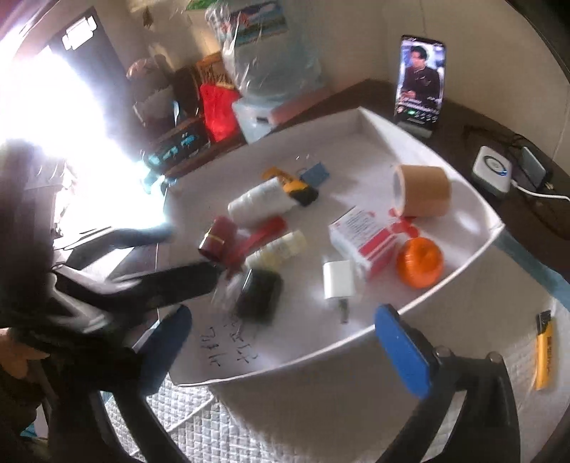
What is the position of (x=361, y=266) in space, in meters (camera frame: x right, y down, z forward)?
(0.060, 0.020, 0.161)

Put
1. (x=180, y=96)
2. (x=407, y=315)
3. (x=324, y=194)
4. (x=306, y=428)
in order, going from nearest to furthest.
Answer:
(x=306, y=428), (x=407, y=315), (x=324, y=194), (x=180, y=96)

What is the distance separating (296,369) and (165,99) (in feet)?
7.08

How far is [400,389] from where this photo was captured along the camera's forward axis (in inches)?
4.59

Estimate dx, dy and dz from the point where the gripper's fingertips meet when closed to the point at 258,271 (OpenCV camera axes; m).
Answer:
(-0.022, -0.010, 0.052)

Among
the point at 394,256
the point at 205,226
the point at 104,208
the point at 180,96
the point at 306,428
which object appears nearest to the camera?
the point at 306,428

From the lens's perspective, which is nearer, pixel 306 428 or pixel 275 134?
pixel 306 428

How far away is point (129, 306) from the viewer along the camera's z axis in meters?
0.07

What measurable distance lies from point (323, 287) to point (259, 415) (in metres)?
0.12

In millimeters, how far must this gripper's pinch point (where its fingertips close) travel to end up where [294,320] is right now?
50

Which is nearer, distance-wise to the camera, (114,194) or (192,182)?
(192,182)

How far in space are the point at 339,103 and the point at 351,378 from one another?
1.496 ft

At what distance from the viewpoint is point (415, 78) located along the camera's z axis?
21.8 cm

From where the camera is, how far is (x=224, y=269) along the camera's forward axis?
21.1 centimetres

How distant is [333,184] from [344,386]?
20.5 cm

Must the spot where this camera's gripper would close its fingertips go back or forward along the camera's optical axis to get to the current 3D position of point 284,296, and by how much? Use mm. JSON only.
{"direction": "forward", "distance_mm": 53}

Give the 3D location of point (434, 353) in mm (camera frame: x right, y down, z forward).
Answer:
(58, 43, 61)

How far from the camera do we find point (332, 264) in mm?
158

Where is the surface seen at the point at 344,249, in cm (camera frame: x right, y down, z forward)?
(5.0, 0.7, 17.4)

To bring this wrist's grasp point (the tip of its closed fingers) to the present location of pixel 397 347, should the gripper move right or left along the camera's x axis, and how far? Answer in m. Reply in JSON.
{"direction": "right", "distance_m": 0.049}

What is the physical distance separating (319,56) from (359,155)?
0.53 meters

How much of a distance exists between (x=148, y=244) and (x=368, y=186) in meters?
0.23

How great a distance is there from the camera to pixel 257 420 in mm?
128

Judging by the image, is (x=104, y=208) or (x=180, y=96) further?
(x=104, y=208)

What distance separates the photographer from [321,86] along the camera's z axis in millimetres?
569

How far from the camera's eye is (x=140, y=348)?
0.203 ft

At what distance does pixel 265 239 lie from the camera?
8.08 inches
